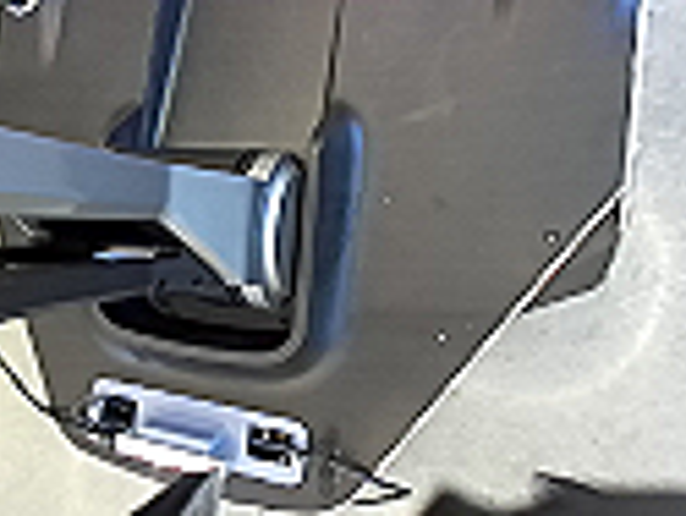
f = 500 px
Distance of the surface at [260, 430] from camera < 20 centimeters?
no

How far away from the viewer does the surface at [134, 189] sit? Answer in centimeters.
26.4 centimeters

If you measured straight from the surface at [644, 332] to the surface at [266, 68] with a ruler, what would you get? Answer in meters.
0.539 meters

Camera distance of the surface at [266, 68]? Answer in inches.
18.8 inches

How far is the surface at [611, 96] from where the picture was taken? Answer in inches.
14.6 inches

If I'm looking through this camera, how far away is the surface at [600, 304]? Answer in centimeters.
63.9 centimeters

